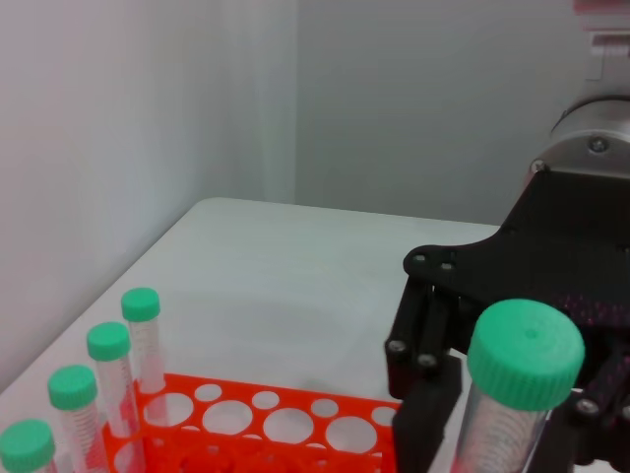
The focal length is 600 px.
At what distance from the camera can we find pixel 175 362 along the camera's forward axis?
465mm

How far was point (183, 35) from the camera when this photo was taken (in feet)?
2.07

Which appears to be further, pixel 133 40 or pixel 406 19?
pixel 406 19

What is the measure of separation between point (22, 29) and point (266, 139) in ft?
1.71

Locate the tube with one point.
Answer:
(524, 360)

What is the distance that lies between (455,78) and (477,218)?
0.24 meters

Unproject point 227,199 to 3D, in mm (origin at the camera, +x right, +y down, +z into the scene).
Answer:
(-97, -48, 721)

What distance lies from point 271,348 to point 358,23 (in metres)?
0.62

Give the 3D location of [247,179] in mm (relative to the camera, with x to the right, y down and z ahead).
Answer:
(-89, -86, 872)

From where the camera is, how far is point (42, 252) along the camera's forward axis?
469 mm

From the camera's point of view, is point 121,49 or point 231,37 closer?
point 121,49

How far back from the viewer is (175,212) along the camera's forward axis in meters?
0.68

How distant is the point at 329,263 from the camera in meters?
0.60

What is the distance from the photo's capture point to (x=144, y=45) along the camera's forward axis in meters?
0.56

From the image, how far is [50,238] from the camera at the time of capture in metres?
0.47

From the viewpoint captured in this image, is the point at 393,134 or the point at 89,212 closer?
the point at 89,212

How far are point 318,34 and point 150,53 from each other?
0.43m

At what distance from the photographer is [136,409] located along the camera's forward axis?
0.33m
